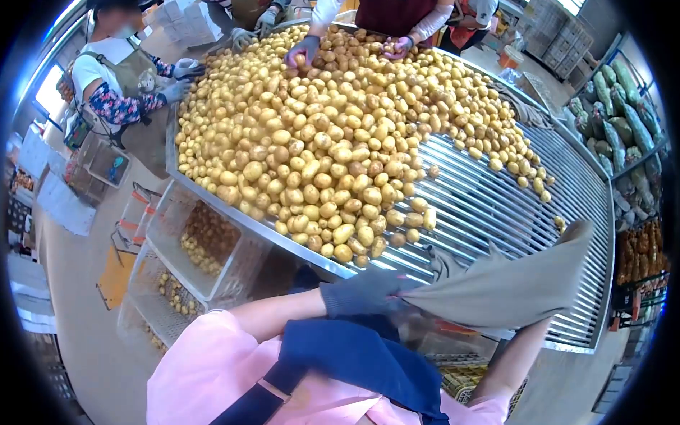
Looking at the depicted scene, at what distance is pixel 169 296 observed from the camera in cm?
91.4

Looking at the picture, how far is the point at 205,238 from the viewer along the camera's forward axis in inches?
41.24

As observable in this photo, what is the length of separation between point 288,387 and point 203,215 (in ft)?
3.800

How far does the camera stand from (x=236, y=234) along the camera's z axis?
1.032 metres

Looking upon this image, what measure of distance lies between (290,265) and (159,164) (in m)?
0.883

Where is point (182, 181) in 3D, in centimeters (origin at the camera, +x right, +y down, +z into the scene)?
(-50.7, -9.7, 57.5)

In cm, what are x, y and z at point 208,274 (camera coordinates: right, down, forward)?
(-66.4, 31.6, 95.0)

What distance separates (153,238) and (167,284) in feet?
1.077

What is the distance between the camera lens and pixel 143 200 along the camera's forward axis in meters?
0.748

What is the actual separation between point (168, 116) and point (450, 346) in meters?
2.098

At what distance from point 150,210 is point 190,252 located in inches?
12.84

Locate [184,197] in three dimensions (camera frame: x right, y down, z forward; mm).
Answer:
(-827, -75, 970)

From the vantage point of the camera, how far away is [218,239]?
40.97 inches

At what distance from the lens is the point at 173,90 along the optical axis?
621mm

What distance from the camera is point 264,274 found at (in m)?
1.203

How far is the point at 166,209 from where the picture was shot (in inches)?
33.65

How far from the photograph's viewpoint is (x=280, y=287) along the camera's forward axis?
1350 mm
